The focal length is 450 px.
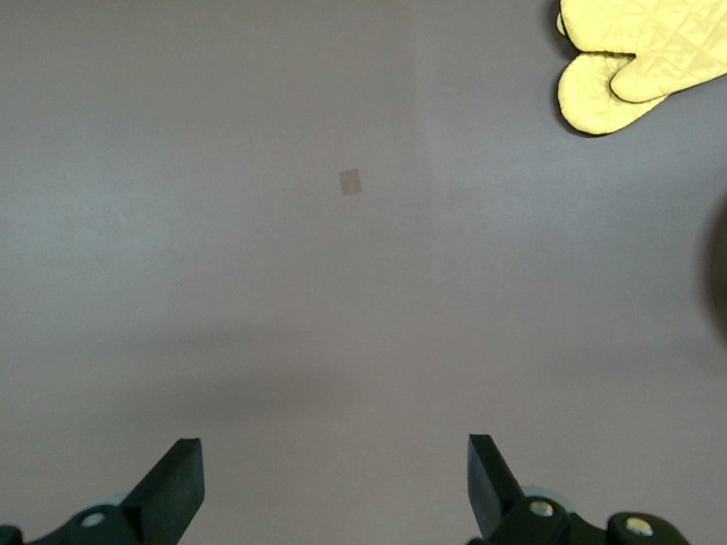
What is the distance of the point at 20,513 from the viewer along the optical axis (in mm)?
597

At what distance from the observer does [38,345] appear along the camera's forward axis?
58.5cm

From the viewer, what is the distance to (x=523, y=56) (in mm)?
546

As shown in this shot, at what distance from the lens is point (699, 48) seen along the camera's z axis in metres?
0.52

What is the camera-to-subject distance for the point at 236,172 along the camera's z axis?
0.56 m

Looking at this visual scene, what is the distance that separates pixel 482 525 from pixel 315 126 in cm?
50.8

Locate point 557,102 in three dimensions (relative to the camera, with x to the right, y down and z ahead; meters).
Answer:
(0.238, -0.209, 0.547)

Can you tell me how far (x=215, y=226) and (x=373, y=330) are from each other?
0.784ft

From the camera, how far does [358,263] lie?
0.56 m

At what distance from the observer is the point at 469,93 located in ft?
1.80

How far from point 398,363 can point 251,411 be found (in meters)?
0.20

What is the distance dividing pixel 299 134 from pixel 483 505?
0.51 meters

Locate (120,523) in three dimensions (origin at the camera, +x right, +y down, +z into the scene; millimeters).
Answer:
(-56, 58, 102)

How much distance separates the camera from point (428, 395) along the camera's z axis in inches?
22.47

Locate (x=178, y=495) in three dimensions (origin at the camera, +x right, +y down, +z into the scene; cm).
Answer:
(-5.5, 6.6, 13.1)

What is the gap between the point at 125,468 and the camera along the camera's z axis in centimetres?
59.0

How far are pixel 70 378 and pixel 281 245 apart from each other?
1.092ft

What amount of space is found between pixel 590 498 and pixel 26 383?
2.473 feet
